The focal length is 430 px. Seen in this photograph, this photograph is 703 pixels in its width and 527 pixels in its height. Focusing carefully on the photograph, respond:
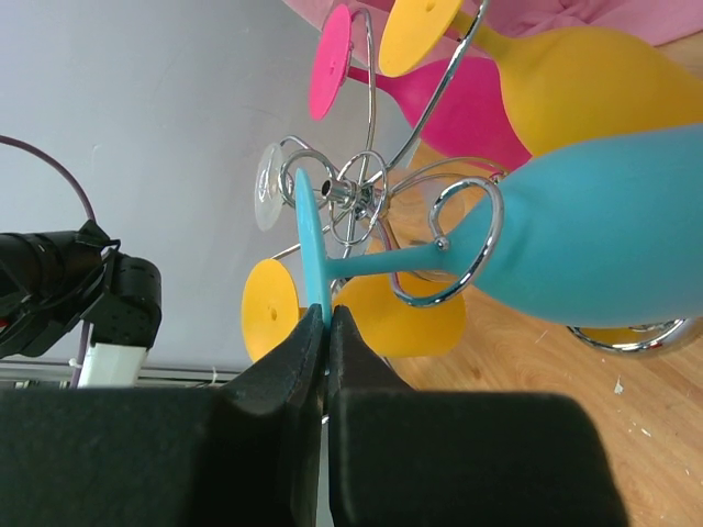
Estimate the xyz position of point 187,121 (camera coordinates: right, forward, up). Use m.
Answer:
(-0.246, 0.650, 0.213)

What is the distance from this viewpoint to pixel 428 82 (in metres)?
0.304

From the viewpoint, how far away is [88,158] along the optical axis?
2.055 feet

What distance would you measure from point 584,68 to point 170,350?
858 mm

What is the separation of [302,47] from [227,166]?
222 millimetres

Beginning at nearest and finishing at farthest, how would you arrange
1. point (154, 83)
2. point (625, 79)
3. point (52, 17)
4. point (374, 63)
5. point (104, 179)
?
1. point (625, 79)
2. point (374, 63)
3. point (52, 17)
4. point (154, 83)
5. point (104, 179)

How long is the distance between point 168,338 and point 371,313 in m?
0.656

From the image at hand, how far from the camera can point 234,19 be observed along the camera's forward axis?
1.977ft

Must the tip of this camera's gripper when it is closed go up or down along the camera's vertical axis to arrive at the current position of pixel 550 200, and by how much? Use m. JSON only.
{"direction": "up", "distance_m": 0.039}

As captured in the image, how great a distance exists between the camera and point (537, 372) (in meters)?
0.480

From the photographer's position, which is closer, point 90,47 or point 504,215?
point 504,215

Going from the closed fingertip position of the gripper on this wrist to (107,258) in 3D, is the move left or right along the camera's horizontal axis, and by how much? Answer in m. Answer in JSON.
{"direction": "left", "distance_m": 0.229}

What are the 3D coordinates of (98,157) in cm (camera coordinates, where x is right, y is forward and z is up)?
(-37.2, 63.1, 15.4)

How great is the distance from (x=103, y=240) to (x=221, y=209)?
1.156ft

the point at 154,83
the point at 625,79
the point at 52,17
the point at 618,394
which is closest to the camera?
the point at 625,79

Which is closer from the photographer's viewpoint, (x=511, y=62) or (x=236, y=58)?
(x=511, y=62)

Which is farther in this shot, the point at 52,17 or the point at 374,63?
the point at 52,17

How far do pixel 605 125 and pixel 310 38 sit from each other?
547 mm

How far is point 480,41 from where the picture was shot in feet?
0.694

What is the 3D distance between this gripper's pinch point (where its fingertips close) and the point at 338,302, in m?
0.180

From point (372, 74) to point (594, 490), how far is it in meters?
0.269

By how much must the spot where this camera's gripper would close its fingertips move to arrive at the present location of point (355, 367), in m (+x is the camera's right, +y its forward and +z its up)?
(0.008, -0.059, -0.003)

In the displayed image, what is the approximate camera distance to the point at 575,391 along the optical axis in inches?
17.33

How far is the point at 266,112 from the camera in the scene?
68.7 cm

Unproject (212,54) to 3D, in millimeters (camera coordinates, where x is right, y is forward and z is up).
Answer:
(-197, 616, 300)

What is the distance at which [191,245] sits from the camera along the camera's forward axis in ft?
2.500

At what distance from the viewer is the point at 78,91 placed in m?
0.579
